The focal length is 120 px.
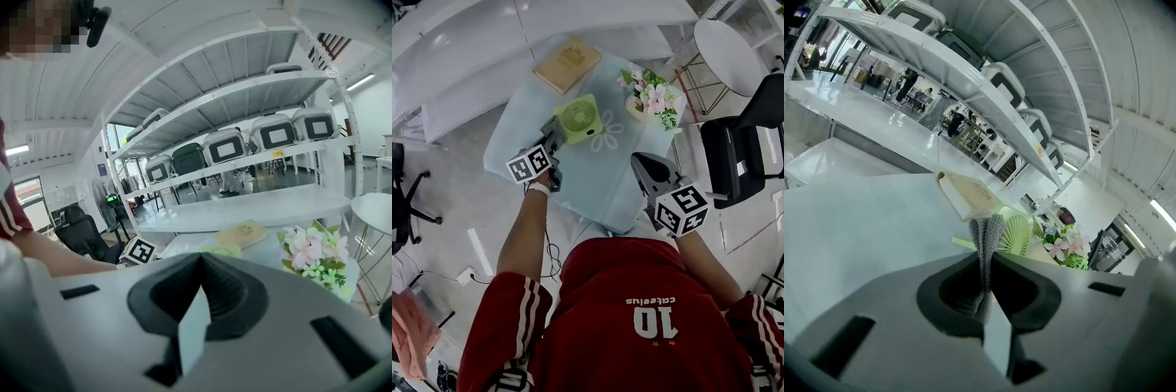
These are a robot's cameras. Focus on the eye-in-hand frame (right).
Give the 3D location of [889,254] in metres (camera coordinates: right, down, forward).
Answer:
(-0.124, 0.080, 0.125)

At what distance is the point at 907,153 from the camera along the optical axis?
0.420 metres

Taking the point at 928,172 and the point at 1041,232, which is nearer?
the point at 1041,232

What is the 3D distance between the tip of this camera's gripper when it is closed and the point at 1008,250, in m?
0.073

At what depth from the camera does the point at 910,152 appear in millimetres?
425

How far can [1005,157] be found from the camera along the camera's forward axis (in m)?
3.558

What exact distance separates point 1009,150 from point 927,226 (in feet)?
12.275

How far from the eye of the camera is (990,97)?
0.365 meters

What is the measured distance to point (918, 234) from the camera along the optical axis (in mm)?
182

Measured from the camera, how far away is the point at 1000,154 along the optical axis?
357.6 cm

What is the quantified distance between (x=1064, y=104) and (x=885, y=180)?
1092 mm

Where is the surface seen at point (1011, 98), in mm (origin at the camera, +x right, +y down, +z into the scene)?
(184, -580, 546)

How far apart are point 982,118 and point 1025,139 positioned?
1.920ft

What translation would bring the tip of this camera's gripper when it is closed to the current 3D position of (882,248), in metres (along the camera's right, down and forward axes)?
(-0.145, 0.020, 0.013)

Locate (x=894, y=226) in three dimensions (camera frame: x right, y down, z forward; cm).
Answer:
(-13.8, 4.9, 15.9)

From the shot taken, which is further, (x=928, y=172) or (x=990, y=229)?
(x=928, y=172)

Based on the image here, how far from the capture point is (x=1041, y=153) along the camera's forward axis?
608 millimetres

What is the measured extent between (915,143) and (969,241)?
1.728 feet

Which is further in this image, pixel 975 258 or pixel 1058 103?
pixel 1058 103

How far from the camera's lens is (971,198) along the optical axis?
0.316 meters

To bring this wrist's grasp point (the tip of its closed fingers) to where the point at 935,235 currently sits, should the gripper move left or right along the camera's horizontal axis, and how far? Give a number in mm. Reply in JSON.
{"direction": "left", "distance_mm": 97}

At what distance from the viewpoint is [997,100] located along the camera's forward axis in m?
0.377

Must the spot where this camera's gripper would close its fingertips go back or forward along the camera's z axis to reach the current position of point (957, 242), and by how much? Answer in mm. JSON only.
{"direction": "forward", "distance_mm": 85}

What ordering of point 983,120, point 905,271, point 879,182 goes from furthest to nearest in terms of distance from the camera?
point 983,120 → point 879,182 → point 905,271

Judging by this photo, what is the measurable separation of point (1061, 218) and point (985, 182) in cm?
171.5

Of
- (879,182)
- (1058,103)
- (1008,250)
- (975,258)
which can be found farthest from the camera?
(1058,103)

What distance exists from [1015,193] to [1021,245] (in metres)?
1.319
